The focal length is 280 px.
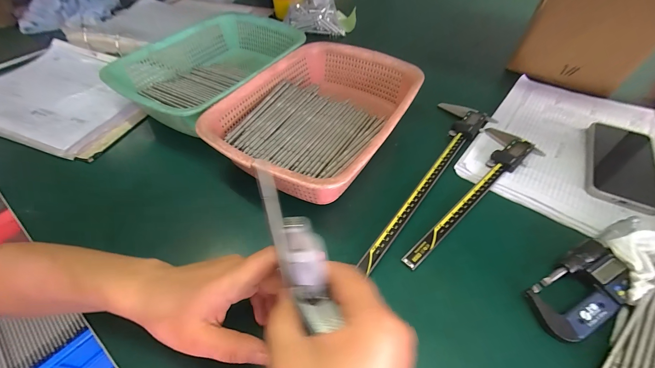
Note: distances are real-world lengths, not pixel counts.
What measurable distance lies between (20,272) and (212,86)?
0.355m

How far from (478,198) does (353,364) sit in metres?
0.290

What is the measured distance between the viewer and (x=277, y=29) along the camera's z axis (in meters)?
0.514

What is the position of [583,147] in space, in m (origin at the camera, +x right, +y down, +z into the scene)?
(0.374, -0.053, 0.408)

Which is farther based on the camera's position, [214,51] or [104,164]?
[214,51]

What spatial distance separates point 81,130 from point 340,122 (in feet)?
1.259

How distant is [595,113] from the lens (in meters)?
0.449

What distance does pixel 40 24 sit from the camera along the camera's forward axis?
61.3cm

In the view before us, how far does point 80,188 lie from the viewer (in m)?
0.370

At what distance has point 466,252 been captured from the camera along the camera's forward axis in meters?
0.311

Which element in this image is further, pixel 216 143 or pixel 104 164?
pixel 104 164

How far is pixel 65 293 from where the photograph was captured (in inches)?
8.54

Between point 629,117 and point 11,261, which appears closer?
point 11,261

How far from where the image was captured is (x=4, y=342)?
0.589 m

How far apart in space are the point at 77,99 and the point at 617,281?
75.4cm

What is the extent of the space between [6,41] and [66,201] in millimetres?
558

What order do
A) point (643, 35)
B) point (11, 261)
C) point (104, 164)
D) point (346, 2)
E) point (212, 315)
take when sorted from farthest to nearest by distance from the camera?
point (346, 2) > point (643, 35) > point (104, 164) > point (11, 261) > point (212, 315)

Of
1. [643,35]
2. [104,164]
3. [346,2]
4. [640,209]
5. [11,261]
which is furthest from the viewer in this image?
[346,2]

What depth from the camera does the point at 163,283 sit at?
0.691ft

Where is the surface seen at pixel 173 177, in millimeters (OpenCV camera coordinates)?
(-217, -9, 391)

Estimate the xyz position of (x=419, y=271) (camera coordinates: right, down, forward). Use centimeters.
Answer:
(9.9, 9.4, 30.0)

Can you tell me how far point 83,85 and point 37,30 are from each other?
28.6 centimetres

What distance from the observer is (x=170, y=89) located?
0.462 meters
